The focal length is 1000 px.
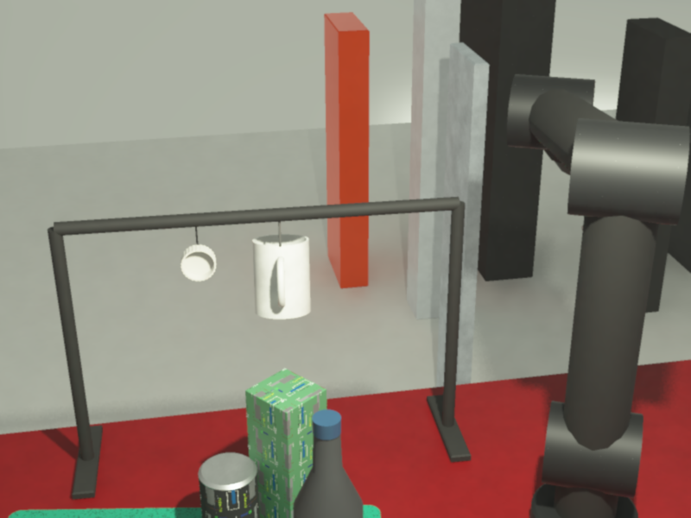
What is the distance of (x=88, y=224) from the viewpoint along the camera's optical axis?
1290 mm

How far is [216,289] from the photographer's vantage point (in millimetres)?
3903

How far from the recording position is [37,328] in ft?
11.935

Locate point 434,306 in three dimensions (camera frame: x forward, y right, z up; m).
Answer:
(3.664, 0.323, -0.175)

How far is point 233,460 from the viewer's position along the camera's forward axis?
1281 millimetres

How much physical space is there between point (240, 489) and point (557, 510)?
411mm

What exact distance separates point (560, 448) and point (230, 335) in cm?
245.0

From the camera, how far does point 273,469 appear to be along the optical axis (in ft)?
4.150

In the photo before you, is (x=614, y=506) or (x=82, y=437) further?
(x=82, y=437)

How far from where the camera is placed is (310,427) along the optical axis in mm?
1250

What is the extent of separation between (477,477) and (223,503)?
0.383 meters

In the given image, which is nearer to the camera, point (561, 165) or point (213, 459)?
point (213, 459)

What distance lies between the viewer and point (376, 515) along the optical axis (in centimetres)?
134.9

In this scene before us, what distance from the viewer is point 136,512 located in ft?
4.457

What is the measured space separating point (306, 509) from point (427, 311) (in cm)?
263.1

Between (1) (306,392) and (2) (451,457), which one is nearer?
(1) (306,392)

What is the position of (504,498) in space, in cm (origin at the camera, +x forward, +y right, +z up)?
(138.2, 22.0, -33.0)

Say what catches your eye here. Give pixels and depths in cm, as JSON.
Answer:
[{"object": "mug", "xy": [282, 276], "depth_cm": 132.5}]
